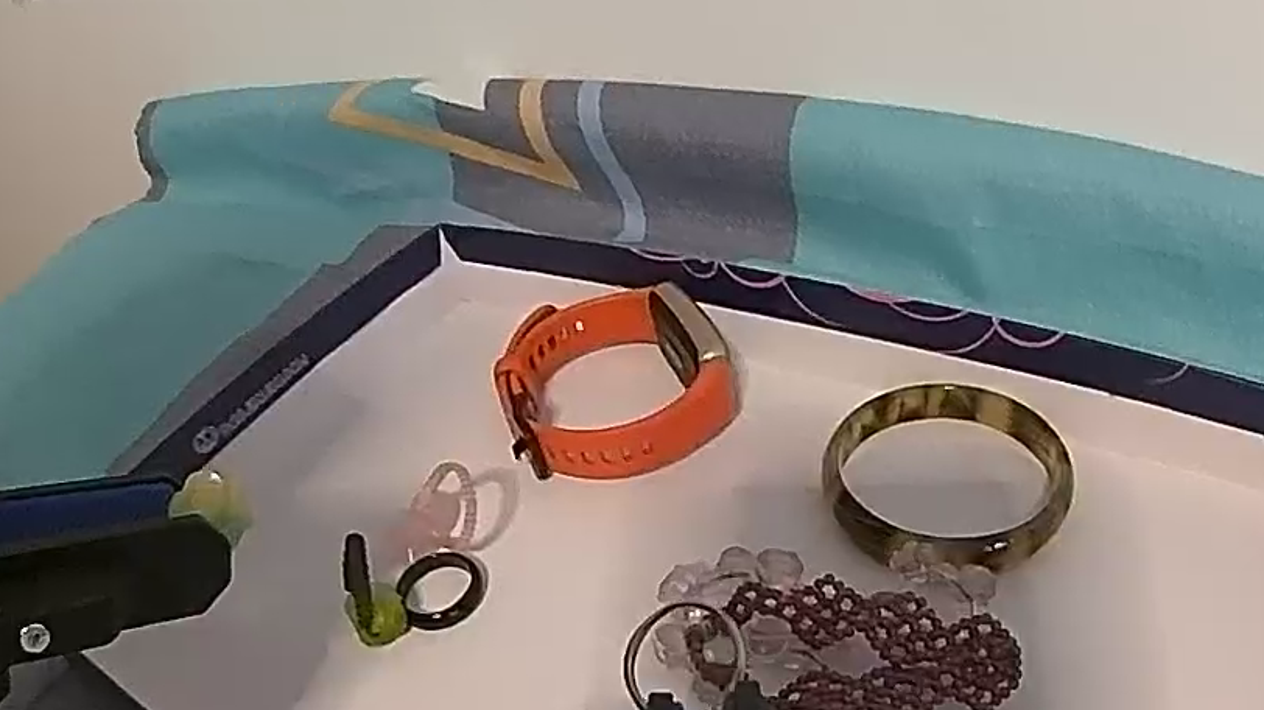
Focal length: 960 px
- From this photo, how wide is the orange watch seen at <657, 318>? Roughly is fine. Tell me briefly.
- 6 centimeters, roughly.
